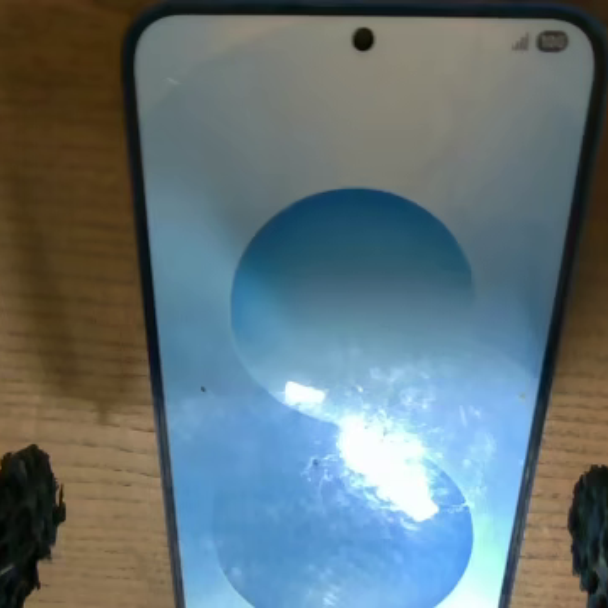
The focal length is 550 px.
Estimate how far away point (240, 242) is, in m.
0.094
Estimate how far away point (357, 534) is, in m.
0.116
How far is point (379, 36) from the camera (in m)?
0.082
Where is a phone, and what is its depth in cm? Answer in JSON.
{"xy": [363, 137], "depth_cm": 8.7}
